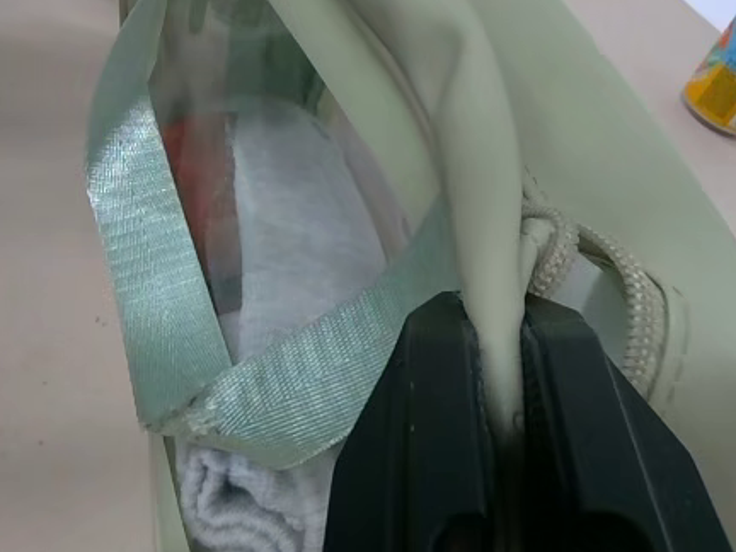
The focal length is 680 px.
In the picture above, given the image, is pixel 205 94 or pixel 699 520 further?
pixel 205 94

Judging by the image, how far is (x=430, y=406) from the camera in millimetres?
67

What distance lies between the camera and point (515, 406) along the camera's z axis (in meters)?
0.076

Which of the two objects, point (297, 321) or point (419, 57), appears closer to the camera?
point (419, 57)

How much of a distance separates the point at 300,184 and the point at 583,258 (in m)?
0.112

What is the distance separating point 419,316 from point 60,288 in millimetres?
196

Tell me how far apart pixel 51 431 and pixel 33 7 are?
22.2cm

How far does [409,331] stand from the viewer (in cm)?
7.7

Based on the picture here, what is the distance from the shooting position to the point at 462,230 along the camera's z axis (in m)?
0.093

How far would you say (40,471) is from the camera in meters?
0.204

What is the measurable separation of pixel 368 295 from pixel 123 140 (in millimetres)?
115

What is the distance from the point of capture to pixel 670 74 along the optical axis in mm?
520

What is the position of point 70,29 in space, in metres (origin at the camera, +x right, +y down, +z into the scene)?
(-0.142, -0.118, 0.328)

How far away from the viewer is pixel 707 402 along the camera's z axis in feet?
0.292

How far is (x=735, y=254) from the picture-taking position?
10.1 centimetres

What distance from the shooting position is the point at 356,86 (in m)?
0.125

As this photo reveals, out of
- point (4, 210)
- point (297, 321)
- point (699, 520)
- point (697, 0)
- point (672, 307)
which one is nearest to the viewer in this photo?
point (699, 520)

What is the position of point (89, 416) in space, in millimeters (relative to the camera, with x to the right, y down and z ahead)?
(-86, 44, 218)

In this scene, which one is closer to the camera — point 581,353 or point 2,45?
point 581,353

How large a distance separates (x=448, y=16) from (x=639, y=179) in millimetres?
42

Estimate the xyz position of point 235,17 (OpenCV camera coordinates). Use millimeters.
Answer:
(-36, -70, 182)

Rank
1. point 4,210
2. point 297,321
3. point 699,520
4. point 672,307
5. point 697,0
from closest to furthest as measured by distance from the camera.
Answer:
point 699,520, point 672,307, point 297,321, point 4,210, point 697,0

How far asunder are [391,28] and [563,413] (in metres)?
0.077
